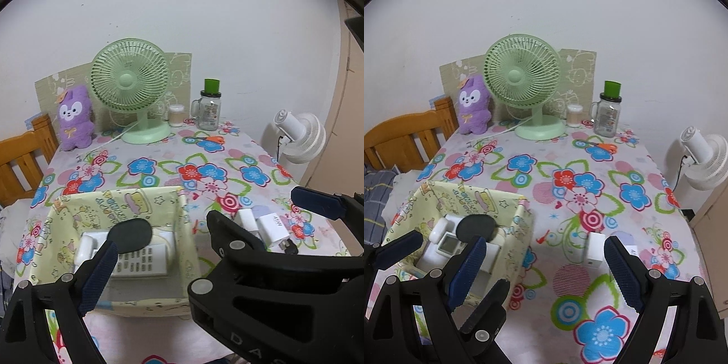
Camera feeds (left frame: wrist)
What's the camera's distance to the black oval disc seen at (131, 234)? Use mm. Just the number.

234

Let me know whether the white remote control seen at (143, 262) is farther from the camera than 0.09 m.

yes

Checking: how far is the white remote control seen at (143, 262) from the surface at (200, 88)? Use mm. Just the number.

656

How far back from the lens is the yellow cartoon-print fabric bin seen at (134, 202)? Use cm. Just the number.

23.3

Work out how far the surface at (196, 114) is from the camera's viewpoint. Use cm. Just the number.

60.2

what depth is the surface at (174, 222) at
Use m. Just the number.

0.254

